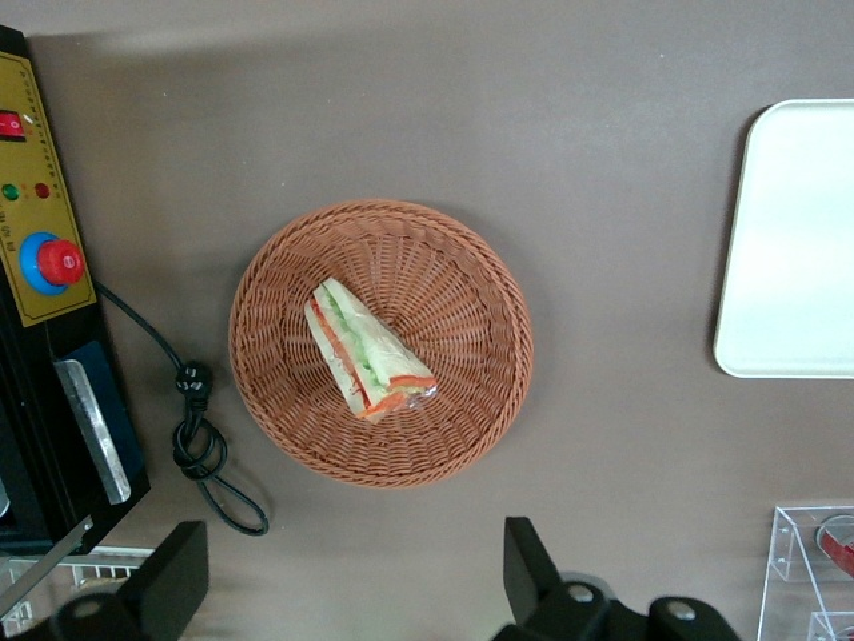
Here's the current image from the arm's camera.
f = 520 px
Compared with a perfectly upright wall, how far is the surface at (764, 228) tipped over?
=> 90°.
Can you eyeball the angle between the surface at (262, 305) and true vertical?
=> 30°.
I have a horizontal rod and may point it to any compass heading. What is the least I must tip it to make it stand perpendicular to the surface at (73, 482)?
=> 2°.
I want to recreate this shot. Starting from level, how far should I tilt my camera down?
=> 74°.
